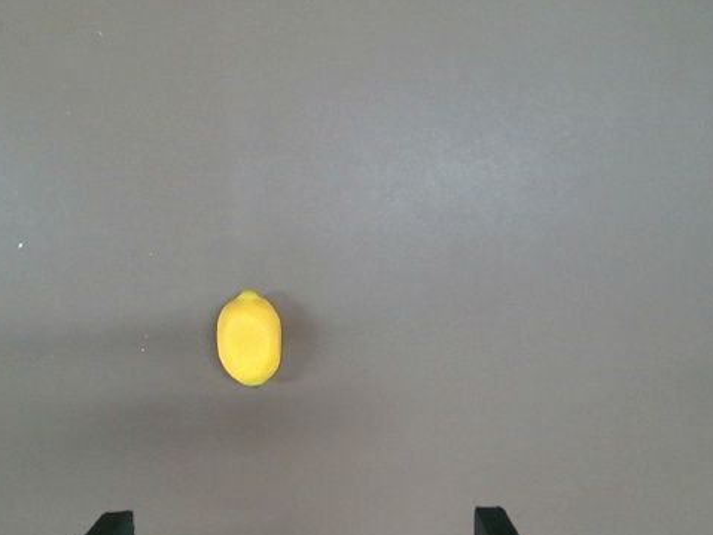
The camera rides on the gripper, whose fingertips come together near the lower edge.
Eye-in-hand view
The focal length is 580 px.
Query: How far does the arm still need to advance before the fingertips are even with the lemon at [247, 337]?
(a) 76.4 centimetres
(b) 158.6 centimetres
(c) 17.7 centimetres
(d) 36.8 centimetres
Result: d
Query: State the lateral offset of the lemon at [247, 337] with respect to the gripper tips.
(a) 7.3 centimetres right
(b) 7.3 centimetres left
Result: b
